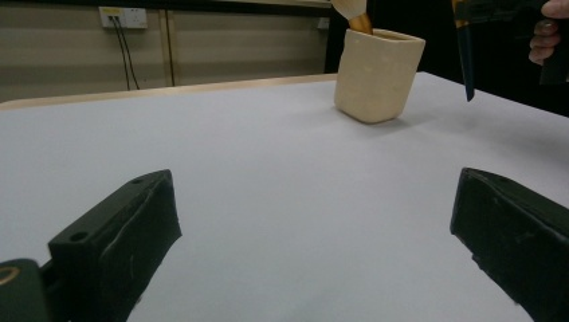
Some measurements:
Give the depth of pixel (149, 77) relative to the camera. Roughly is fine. Around 141 centimeters.
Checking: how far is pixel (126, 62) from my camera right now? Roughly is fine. About 132 centimeters.
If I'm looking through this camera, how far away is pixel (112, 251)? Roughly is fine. About 6 centimeters.
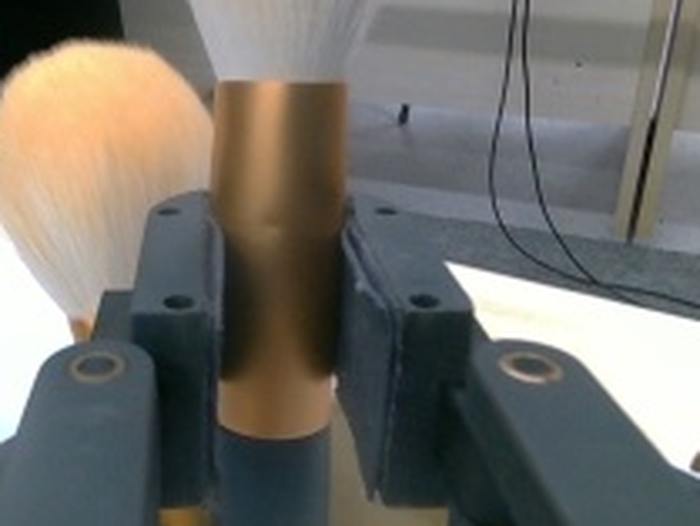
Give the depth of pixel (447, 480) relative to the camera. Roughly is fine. Around 8 centimeters.
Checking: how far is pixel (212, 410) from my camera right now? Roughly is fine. About 8 centimeters.
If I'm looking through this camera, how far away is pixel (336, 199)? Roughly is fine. About 9 centimeters.
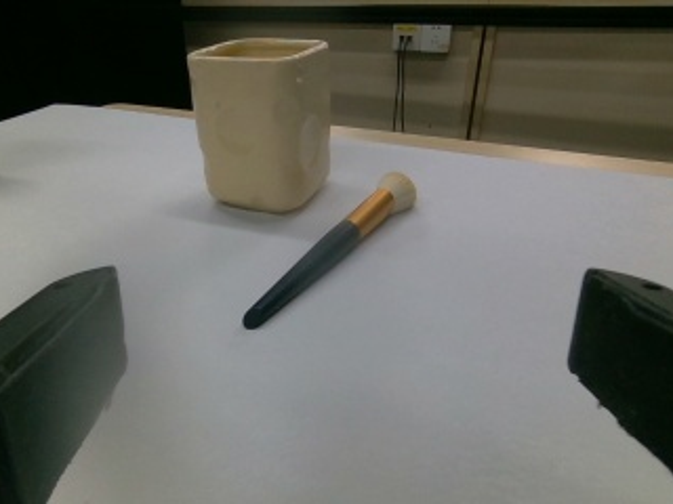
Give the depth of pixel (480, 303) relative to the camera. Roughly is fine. Around 25 centimeters.
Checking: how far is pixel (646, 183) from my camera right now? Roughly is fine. About 37 centimeters.
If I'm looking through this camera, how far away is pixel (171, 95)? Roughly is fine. About 139 centimeters.
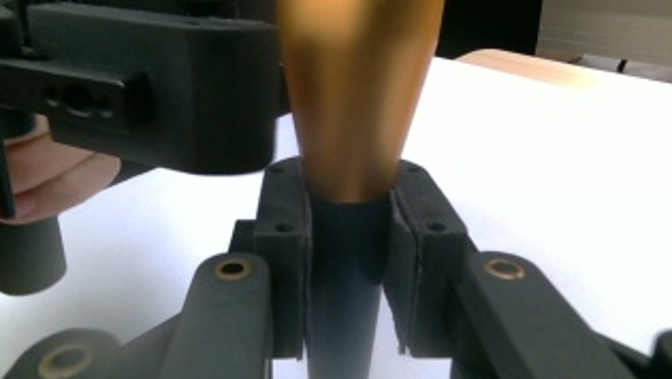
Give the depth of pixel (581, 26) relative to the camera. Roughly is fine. Around 151 centimeters.
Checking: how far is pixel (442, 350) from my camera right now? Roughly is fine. About 8 centimeters.
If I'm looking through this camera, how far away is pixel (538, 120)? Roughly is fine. About 39 centimeters.
